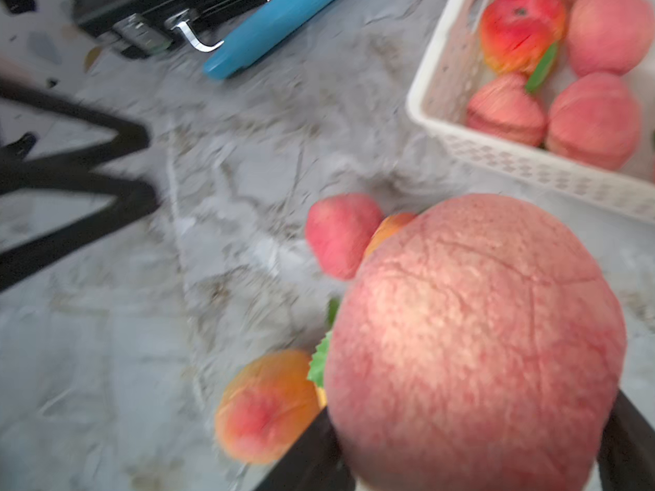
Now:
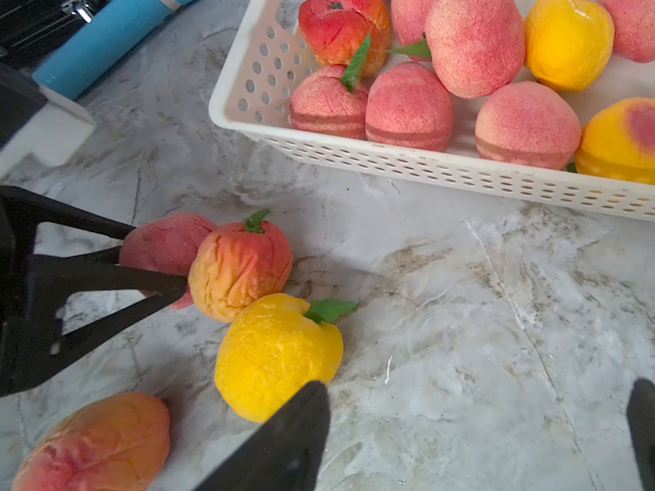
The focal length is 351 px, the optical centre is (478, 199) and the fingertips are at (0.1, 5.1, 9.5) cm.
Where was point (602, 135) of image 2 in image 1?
out of view
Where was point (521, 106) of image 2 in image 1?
out of view
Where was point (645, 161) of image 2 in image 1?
out of view
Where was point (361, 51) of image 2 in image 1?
[545, 60]
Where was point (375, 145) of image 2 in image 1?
[563, 159]
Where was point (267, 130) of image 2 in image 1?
[455, 130]
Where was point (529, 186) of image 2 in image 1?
out of view
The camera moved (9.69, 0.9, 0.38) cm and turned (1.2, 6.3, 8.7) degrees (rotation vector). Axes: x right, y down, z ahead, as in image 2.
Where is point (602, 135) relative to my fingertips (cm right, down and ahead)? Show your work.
Match in image 1: out of view, so can't triangulate
Estimated depth ≈ 22.8 cm
Right of the camera ≈ 8.0 cm
Down from the camera ≈ -3.9 cm
From the fingertips = (right, down, depth) - fingertips = (8.0, -3.9, 22.8) - (0.1, 5.1, 9.5) = (7.9, -9.0, 13.3) cm
Is that point where the fingertips would close? no
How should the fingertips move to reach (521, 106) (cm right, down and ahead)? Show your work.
Match in image 1: out of view, so can't triangulate
Estimated depth ≈ 22.8 cm
Right of the camera ≈ 2.8 cm
Down from the camera ≈ -5.6 cm
From the fingertips = (right, down, depth) - fingertips = (2.8, -5.6, 22.8) - (0.1, 5.1, 9.5) = (2.7, -10.7, 13.3) cm
Is that point where the fingertips would close? no
